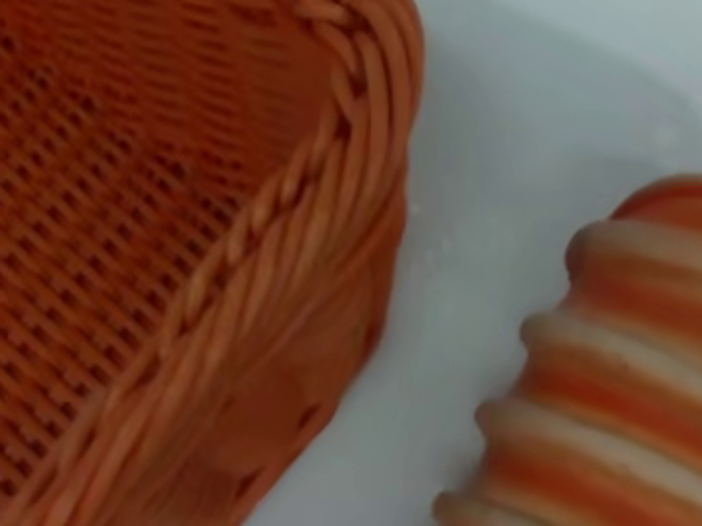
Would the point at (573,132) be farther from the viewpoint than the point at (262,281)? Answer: yes
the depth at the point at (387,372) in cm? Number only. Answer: 28.0
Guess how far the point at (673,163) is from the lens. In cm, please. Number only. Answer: 27.5
